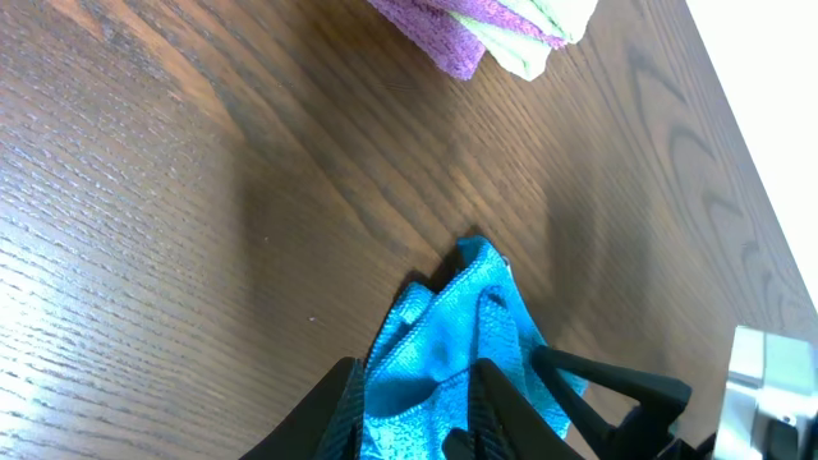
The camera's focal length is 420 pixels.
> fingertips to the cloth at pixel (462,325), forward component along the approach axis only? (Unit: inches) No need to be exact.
5 in
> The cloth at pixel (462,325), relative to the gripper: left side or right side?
Right
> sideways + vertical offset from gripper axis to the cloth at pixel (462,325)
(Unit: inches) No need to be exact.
Right 1 in / down 4 in
